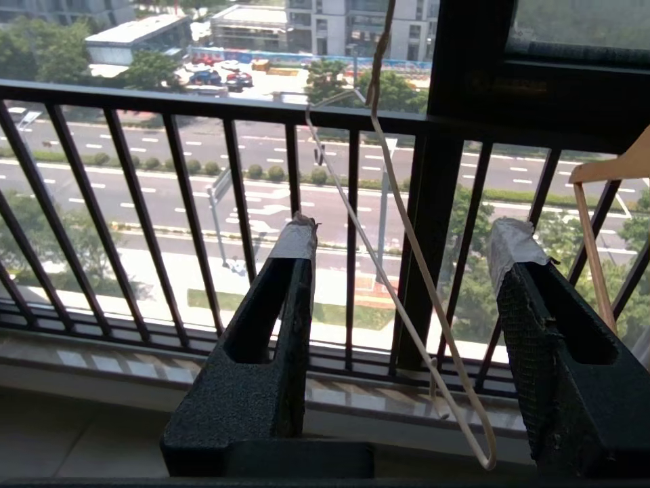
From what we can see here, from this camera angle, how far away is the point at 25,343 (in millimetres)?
1665

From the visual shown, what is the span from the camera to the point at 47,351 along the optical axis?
1647 mm

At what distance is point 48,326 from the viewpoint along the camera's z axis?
170.1cm

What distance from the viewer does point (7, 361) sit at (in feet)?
5.37

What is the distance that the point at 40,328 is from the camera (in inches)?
66.76
